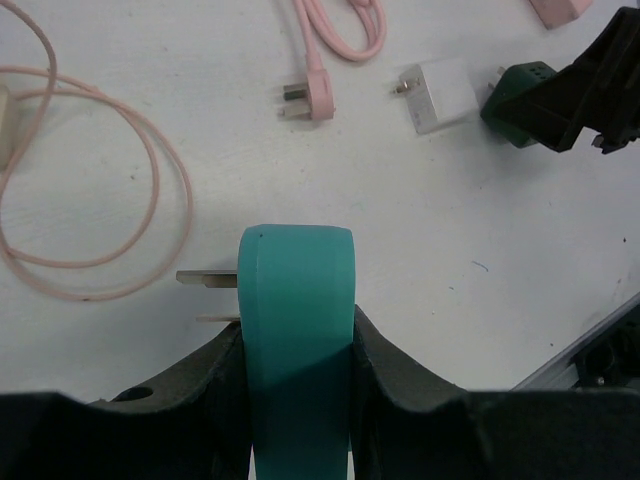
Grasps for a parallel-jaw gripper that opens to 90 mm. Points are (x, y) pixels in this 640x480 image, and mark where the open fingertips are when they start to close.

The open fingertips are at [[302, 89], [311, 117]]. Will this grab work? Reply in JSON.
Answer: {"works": false, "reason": "too_narrow"}

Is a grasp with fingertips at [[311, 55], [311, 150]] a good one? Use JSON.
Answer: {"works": true}

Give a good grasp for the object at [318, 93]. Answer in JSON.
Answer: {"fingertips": [[302, 56], [318, 149]]}

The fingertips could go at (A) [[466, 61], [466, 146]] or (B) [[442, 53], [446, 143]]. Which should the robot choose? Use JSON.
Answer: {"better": "B", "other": "slips"}

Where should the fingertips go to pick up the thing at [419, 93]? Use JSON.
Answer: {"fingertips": [[416, 55], [444, 142]]}

